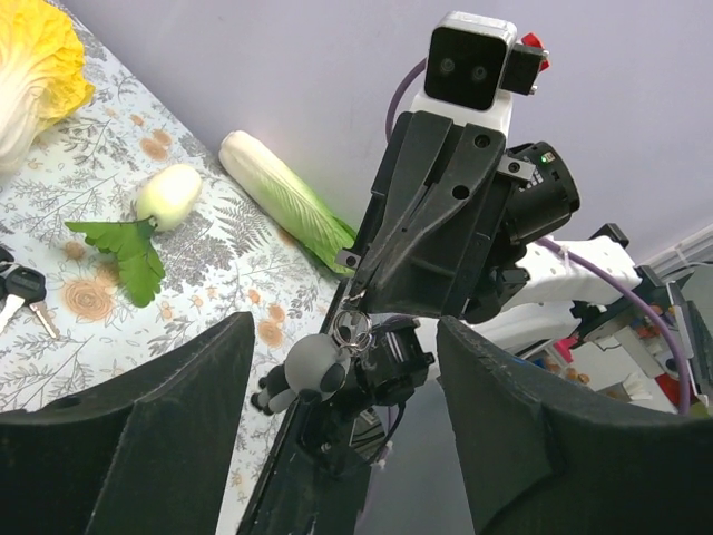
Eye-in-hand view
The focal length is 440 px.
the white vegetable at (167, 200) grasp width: 0.056 m
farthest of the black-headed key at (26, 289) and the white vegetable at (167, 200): the white vegetable
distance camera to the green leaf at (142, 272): 0.456 m
